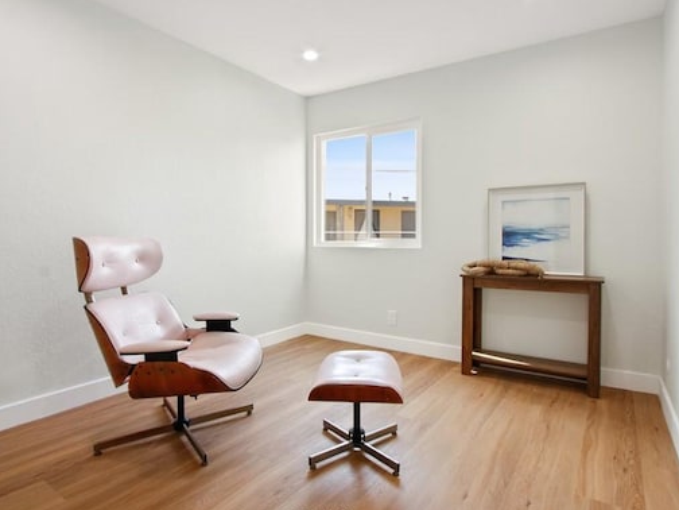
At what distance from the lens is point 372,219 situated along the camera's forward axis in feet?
12.9

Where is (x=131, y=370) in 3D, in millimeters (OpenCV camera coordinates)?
(-1000, 550, 1939)

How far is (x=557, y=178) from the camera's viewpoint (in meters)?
2.91

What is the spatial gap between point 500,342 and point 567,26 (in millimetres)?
2358

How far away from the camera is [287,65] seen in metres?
3.40

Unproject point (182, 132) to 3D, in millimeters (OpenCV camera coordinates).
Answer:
(-1213, -948, 3053)

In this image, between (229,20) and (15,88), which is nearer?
(15,88)

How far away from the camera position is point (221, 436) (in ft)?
7.02

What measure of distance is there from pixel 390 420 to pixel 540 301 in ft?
4.99

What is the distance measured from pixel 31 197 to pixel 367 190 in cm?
265

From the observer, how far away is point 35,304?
7.60ft

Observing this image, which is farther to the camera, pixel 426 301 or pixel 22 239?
pixel 426 301

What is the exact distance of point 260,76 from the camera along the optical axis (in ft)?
12.0

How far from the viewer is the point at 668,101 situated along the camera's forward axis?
7.59 feet

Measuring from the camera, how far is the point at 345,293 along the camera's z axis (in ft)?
13.2

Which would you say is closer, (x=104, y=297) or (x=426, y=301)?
(x=104, y=297)

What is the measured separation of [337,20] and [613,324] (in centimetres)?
284

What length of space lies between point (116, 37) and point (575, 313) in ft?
12.2

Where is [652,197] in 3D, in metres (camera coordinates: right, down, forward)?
(2.08, -0.38, 2.60)

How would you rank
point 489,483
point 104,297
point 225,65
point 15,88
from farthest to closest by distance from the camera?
point 225,65 > point 104,297 > point 15,88 > point 489,483

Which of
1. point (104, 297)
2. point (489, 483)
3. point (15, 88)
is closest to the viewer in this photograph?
point (489, 483)

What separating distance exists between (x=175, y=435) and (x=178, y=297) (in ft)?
3.82

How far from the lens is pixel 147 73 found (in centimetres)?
281
